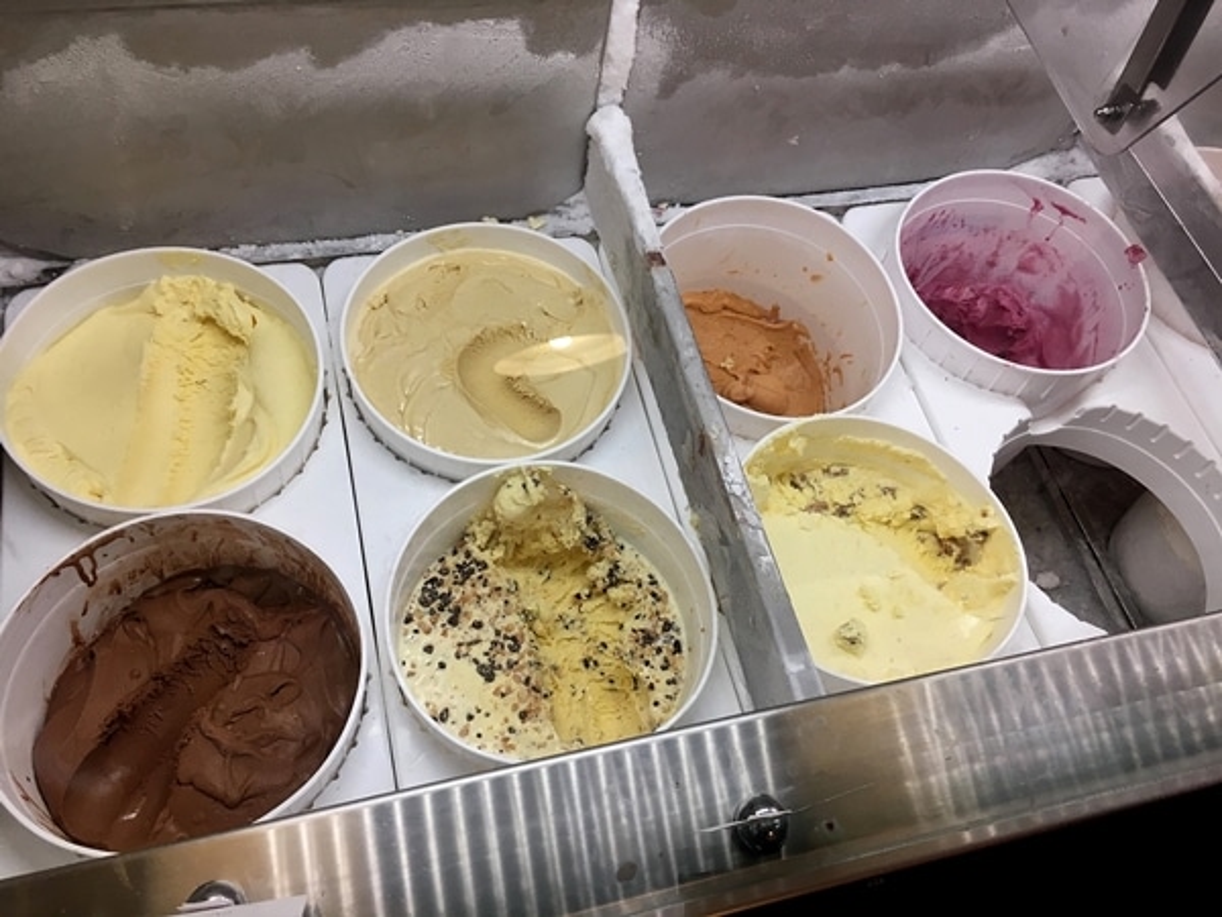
Operator: What's the range from the camera to the ice cream tub at (x=548, y=614) (meters)? Use a full sentence.
Robot: The image puts the ice cream tub at (x=548, y=614) at a depth of 1.28 m.
Operator: How far is it from the surface at (x=141, y=742) over to the ice cream tub at (x=548, y=614) (meters)? Use a full sentence.
Robot: The actual distance between the surface at (x=141, y=742) and the ice cream tub at (x=548, y=614) is close to 0.30 m.
Operator: How far does the surface at (x=514, y=591) lie from the point of view of this shot (meters)? Use a full sentence.
Robot: The surface at (x=514, y=591) has a depth from the camera of 1.28 m.
Operator: Give the depth of the surface at (x=726, y=355) relative to the camera. In meters, please. Use a full sentence.
Robot: The distance between the camera and the surface at (x=726, y=355) comes out to 1.48 m.
